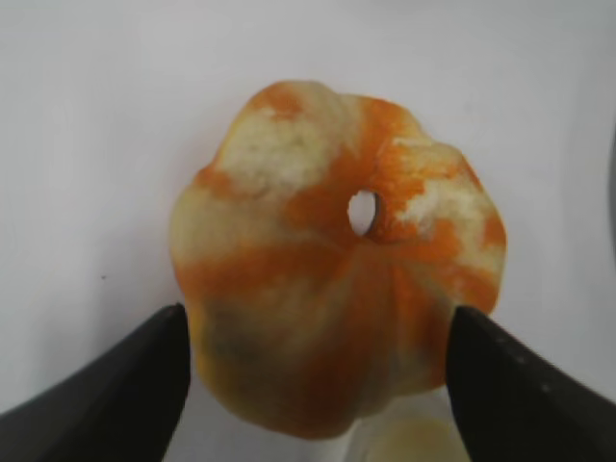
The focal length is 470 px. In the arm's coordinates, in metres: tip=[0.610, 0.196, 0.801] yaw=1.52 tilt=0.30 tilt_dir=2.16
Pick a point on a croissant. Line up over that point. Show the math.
Croissant: at (337, 260)
Where the gripper would land: (319, 345)
Error right in the picture ≈ 0.003 m
Error up in the picture ≈ 0.023 m
Picture right, in the arm's axes = (cos(yaw), sin(yaw)) = (cos(1.52), sin(1.52)) = (0.051, 0.999)
Picture up, in the arm's axes = (-sin(yaw), cos(yaw)) = (-0.999, 0.051)
Move = error right × picture right + error up × picture up = 0.003 × (0.051, 0.999) + 0.023 × (-0.999, 0.051) = (-0.023, 0.004) m
Goal = tip + move = (0.610, 0.196) + (-0.023, 0.004) = (0.587, 0.200) m
Length of the move = √((-0.023)² + 0.004²) = 0.023 m
Lined up to begin with (within 0.02 m)? 0.023 ≥ 0.02, so no
